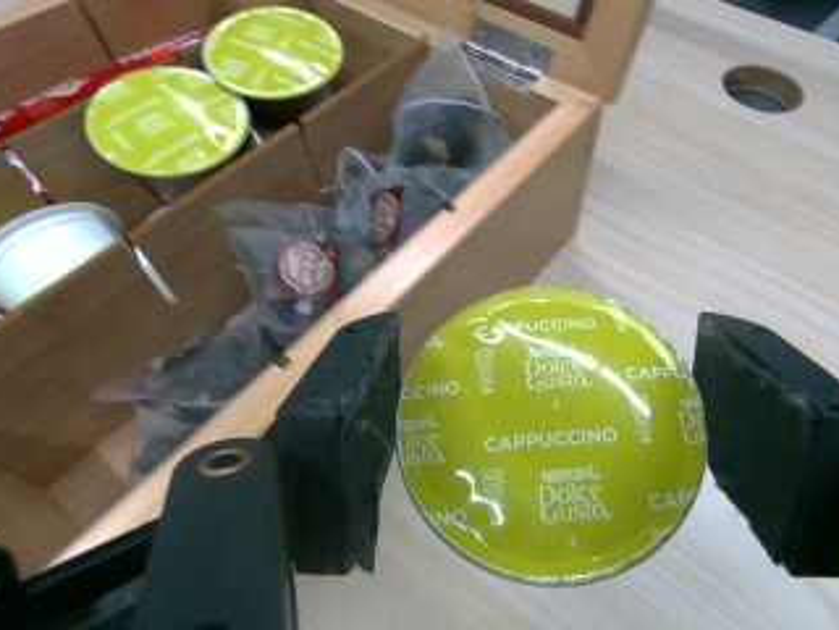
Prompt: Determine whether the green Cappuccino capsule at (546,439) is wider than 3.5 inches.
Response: no

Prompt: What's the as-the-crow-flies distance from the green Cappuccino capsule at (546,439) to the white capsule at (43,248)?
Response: Roughly 7.8 inches in a straight line.

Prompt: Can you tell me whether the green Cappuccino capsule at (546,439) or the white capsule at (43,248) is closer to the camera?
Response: The closer one is the green Cappuccino capsule.

